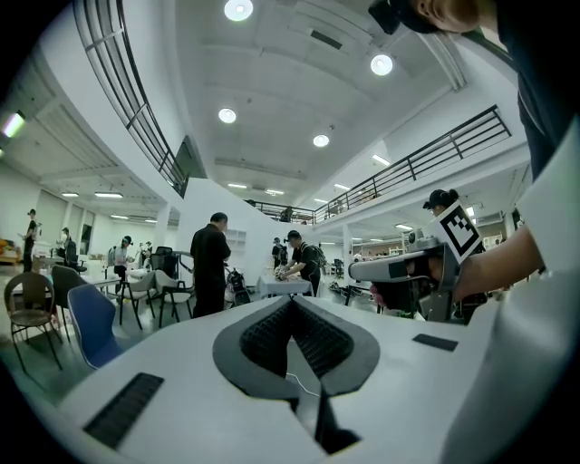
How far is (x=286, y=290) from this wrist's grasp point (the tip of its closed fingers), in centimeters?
230.0

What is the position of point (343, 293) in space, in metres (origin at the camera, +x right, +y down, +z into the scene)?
(1.886, 2.234, 4.477)

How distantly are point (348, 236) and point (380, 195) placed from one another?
7.055 feet

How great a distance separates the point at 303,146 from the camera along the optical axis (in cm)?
618.5

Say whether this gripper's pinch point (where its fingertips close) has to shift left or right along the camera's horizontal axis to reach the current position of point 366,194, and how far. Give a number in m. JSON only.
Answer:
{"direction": "right", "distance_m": 3.218}

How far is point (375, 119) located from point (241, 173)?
7.902m

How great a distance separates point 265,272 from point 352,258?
3.627 meters

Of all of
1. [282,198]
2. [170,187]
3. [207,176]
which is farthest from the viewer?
[282,198]

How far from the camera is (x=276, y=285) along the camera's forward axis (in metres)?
2.158

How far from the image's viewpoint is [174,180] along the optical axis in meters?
4.029

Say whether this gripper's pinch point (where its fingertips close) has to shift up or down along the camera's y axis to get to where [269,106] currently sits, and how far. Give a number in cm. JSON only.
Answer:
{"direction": "up", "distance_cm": 489.1}

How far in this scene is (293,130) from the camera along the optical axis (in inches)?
208.11

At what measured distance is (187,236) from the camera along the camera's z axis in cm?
428.0

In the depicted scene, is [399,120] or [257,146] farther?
[257,146]

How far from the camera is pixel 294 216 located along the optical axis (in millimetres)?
8082

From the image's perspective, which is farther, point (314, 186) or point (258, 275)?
point (314, 186)

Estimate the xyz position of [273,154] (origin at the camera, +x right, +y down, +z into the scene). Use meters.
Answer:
(-0.967, -4.120, 6.761)

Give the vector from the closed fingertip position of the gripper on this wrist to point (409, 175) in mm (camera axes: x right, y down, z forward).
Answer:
(3982, -1941, 3486)

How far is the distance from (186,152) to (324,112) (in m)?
7.213

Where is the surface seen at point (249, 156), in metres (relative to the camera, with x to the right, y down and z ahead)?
(-2.306, -4.153, 6.874)

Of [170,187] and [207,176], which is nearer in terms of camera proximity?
[170,187]

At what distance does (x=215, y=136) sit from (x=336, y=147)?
19.476 feet

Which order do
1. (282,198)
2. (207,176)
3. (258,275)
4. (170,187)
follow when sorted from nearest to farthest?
(170,187) → (258,275) → (207,176) → (282,198)

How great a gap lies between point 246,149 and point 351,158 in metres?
5.510

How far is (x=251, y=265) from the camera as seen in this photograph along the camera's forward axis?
4911 millimetres

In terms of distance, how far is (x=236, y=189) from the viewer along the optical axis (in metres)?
9.762

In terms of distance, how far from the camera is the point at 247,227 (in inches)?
202.29
